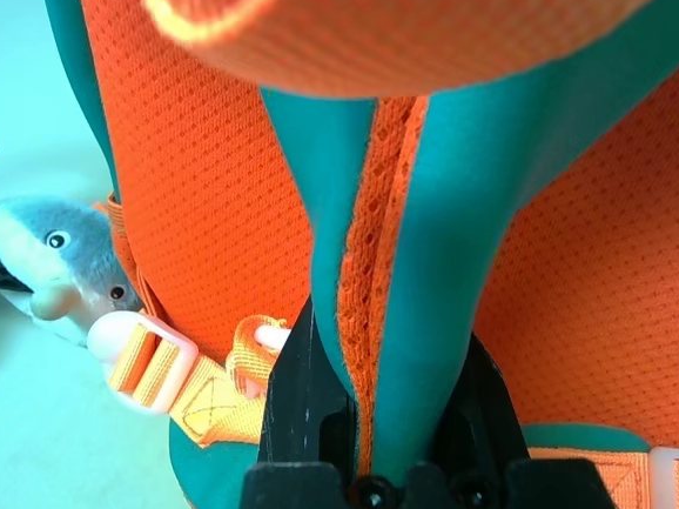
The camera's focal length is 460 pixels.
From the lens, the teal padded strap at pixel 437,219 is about 61 millimeters away.
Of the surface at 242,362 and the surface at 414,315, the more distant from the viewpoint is the surface at 242,362.
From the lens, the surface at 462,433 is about 76 millimeters away.
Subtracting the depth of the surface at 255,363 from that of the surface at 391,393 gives -46 millimeters.
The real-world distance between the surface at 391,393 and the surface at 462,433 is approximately 14 millimeters.
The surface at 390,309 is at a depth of 69 millimeters.
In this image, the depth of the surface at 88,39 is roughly 114 millimeters.
